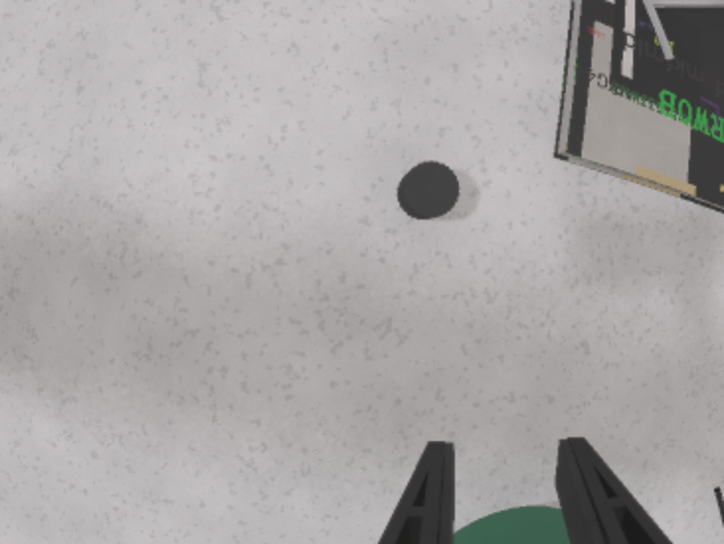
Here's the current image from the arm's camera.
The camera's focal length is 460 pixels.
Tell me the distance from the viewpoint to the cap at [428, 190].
15.2 cm.
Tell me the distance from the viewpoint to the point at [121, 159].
15.9 cm.
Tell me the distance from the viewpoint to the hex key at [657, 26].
15.6 cm.
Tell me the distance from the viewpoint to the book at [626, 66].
15.9 cm.
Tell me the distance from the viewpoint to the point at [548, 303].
17.4 cm.
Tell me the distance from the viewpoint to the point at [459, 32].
16.5 cm.
